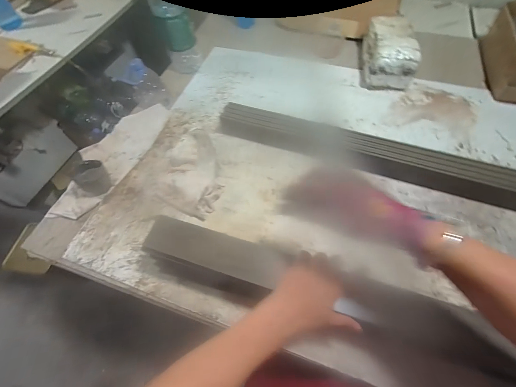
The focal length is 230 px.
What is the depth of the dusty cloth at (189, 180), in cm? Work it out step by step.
Opposite edges: (208, 134), (175, 208)
Actual size ≈ 19.9 cm
Size in the image = √((208 - 175)² + (208 - 134)²) = 81 px
Depth = focal length · actual size / size in the image = 230 · 19.9 / 81 = 56.5 cm
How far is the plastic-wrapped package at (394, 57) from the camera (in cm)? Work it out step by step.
Opposite edges: (391, 16), (391, 89)
Actual size ≈ 22.2 cm
Size in the image = 89 - 16 = 73 px
Depth = focal length · actual size / size in the image = 230 · 22.2 / 73 = 69.9 cm
